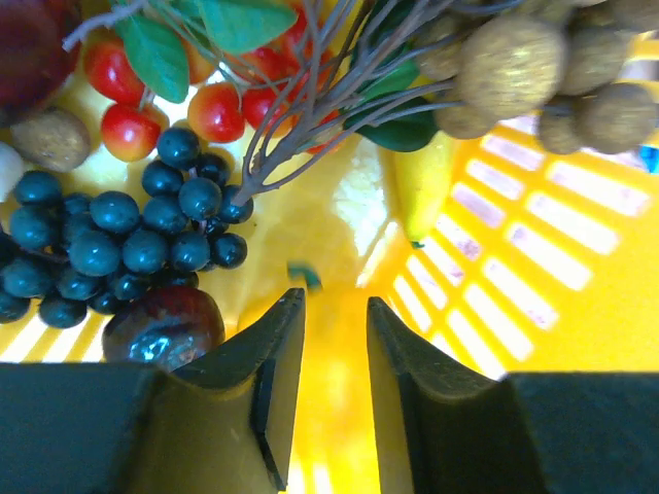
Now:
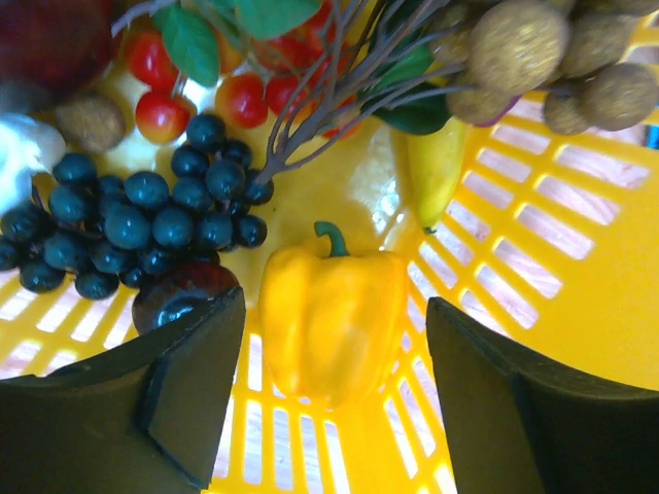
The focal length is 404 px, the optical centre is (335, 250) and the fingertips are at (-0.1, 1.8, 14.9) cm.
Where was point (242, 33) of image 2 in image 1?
[212, 43]
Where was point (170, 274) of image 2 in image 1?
[142, 302]
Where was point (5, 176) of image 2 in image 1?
out of view
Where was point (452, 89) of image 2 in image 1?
[441, 105]
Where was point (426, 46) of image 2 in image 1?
[412, 61]
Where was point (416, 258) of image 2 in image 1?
[404, 274]
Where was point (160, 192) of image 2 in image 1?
[129, 215]
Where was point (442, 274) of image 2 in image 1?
[430, 291]
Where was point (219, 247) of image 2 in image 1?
[196, 269]
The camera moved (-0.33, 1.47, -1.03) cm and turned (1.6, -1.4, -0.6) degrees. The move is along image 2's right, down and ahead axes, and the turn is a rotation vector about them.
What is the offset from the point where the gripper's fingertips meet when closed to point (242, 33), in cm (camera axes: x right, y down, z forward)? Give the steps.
In image 1: (212, 43)
Lens distortion: small
With the camera's turn undone = (212, 43) rotated by (-1.6, 1.4, 0.6) degrees = (226, 57)
Parallax in y = 57 − 33 = 24 px
Pixels from centre = 57 − 250 = -193 px
Depth = (focal length × move down − pixels from centre × move ahead) ÷ parallax = (404 × 1.47 − (-193) × (-1.03)) ÷ 24 = (593.88 − 198.79) ÷ 24 = 395.09 ÷ 24 = 16.5 cm
Right of the camera ≈ -3.9 cm
Down from the camera ≈ -9.0 cm
Offset = (right, down, depth) − fingertips = (-3.9, -9.0, 16.5) − (-0.1, 1.8, 14.9) = (-3.8, -10.8, 1.6) cm
Between the fingers? no
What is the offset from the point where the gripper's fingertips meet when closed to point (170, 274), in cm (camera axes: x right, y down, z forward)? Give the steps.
In image 1: (142, 302)
Lens distortion: small
With the camera's turn undone = (142, 302) rotated by (-1.6, 1.4, 0.6) degrees = (153, 311)
Parallax in y = 311 − 274 = 37 px
Pixels from centre = 311 − 250 = 61 px
Depth = (focal length × move down − pixels from centre × move ahead) ÷ parallax = (404 × 1.47 − 61 × (-1.03)) ÷ 37 = (593.88 − (-62.83)) ÷ 37 = 656.71 ÷ 37 = 17.7 cm
Right of the camera = (x − centre x) × depth ÷ focal length = (170 − 335) × 17.7 ÷ 404 = -7.2 cm
Down from the camera = (y − centre y) × depth ÷ focal length = (274 − 250) × 17.7 ÷ 404 = 1.1 cm
Offset = (right, down, depth) − fingertips = (-7.2, 1.1, 17.7) − (-0.1, 1.8, 14.9) = (-7.1, -0.7, 2.8) cm
Between the fingers? no
